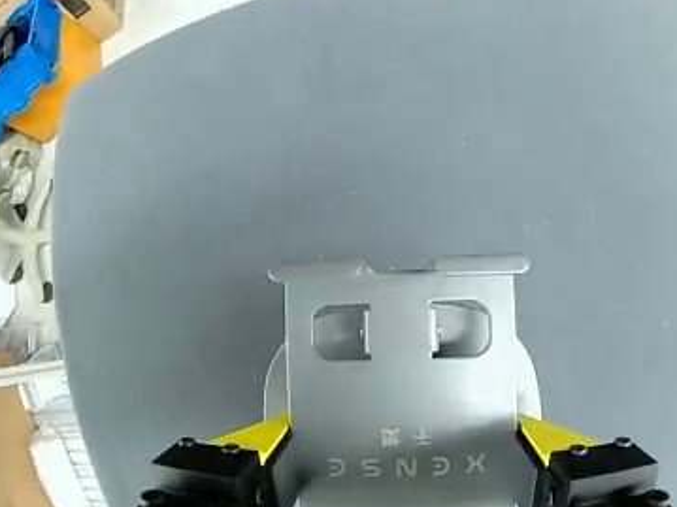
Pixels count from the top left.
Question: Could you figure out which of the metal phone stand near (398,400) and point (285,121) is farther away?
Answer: point (285,121)

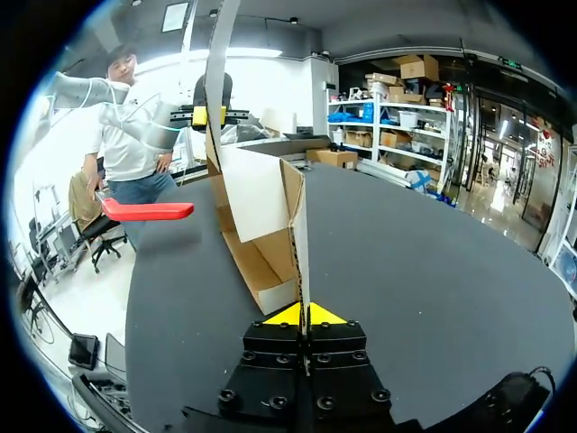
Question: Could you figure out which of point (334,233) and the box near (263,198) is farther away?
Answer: point (334,233)

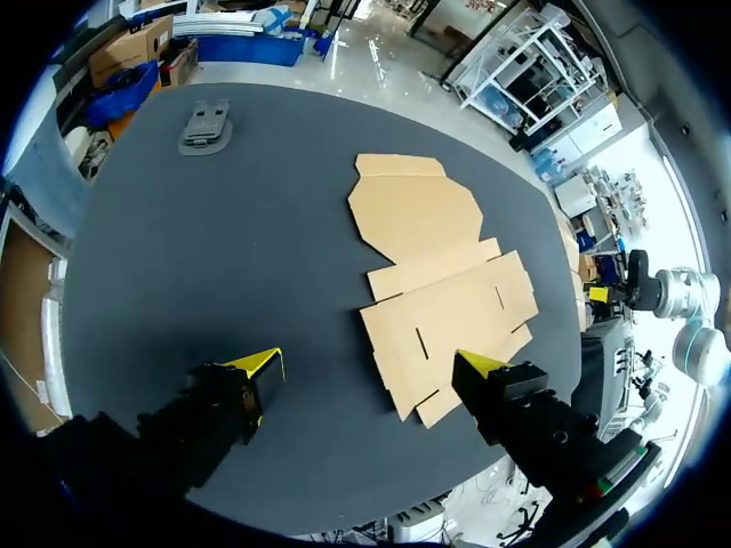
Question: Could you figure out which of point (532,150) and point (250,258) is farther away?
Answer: point (532,150)

